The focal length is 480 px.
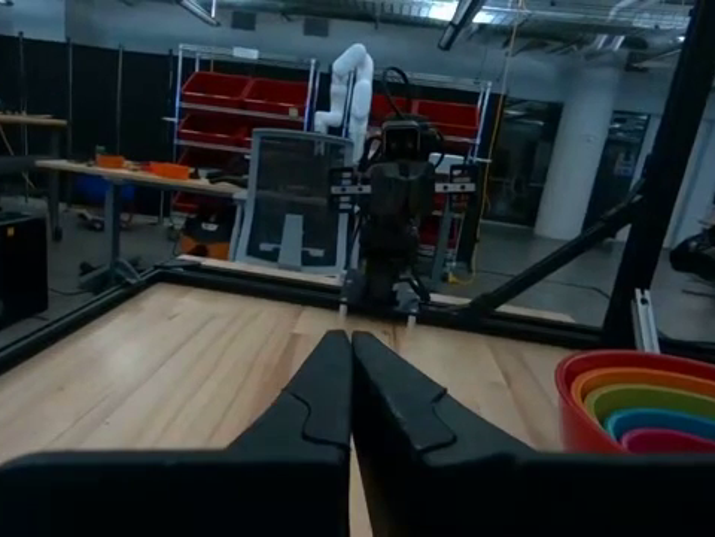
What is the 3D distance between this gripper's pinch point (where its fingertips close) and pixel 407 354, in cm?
55.9

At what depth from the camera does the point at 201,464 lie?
34 millimetres

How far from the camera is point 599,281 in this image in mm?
4864

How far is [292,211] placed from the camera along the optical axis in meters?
2.290

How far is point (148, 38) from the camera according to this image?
4606 mm

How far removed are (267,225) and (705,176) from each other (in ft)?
16.323

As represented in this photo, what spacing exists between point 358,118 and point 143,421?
2332 mm

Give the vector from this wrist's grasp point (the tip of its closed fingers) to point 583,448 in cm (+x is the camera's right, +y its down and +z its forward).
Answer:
(14.6, 9.7, 21.6)

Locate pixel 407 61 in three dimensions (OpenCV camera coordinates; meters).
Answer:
(0.511, -2.153, 5.106)

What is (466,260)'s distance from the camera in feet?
14.589

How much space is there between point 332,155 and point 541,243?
12.543 ft

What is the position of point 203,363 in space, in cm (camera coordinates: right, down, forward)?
(-17.9, 11.0, 54.4)

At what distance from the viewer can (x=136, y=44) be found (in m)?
4.594

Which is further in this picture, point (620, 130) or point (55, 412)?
point (620, 130)

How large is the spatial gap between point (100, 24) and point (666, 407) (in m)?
5.535

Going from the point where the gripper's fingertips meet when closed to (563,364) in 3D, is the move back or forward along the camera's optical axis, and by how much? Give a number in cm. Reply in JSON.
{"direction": "forward", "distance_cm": 31.0}

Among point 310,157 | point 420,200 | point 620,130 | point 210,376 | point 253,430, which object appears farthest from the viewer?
point 620,130

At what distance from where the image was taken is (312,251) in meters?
2.357

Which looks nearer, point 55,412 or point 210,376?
point 55,412

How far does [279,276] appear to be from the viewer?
2.860 ft

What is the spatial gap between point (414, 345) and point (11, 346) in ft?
1.624

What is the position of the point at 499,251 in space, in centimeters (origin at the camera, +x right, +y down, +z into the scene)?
(140.5, -16.9, 494.6)

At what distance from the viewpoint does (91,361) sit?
1.649 ft

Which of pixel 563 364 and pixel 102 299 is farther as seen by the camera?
pixel 102 299

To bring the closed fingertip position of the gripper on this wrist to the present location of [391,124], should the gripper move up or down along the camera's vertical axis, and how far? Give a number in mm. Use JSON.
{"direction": "up", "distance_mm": 205}

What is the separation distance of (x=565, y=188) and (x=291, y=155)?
4.120 m

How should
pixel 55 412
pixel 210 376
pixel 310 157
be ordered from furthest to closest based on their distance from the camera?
pixel 310 157 > pixel 210 376 > pixel 55 412
